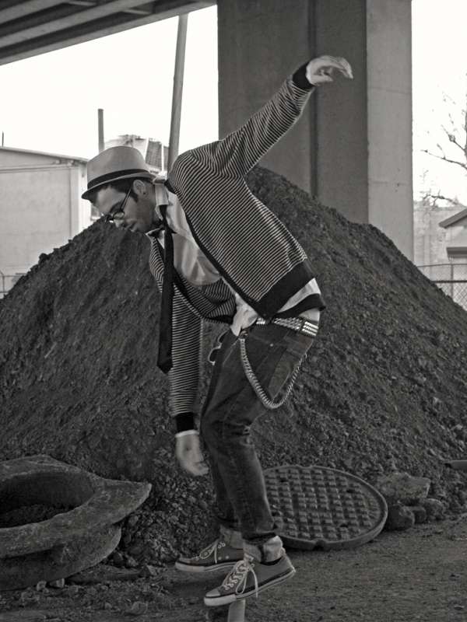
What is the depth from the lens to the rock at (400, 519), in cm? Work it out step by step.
Edges: (386, 520), (415, 520)
True size across the view ≈ 17.6 cm
Size in the image = 415 - 386 = 29 px
Focal length ≈ 920 px
Depth = focal length · true size / size in the image = 920 · 17.6 / 29 = 558.3 cm
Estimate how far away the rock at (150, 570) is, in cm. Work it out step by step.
Edges: (140, 571), (161, 571)
True size across the view ≈ 10.3 cm
Size in the image = 161 - 140 = 21 px
Depth = focal length · true size / size in the image = 920 · 10.3 / 21 = 451.2 cm
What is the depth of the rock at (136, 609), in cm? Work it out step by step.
Edges: (128, 608), (147, 608)
True size across the view ≈ 8.6 cm
Size in the image = 147 - 128 = 19 px
Depth = focal length · true size / size in the image = 920 · 8.6 / 19 = 416.4 cm
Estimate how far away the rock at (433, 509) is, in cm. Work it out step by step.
Edges: (423, 509), (446, 509)
True size across the view ≈ 14.1 cm
Size in the image = 446 - 423 = 23 px
Depth = focal length · true size / size in the image = 920 · 14.1 / 23 = 564.0 cm
